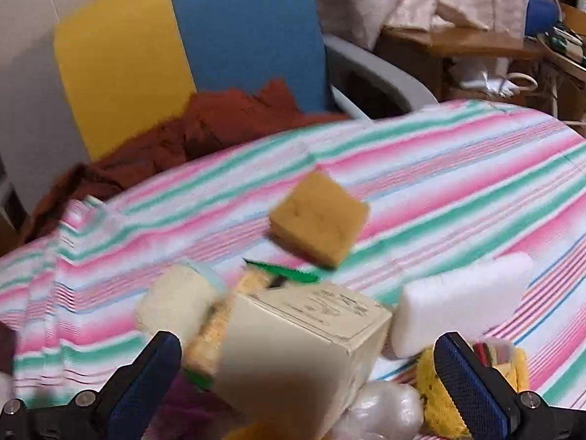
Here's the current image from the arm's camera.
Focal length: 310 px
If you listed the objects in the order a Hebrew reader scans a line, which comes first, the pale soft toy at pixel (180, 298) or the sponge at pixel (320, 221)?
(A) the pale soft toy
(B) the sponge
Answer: (B)
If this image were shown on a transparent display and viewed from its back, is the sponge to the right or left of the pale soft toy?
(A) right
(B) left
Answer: (B)
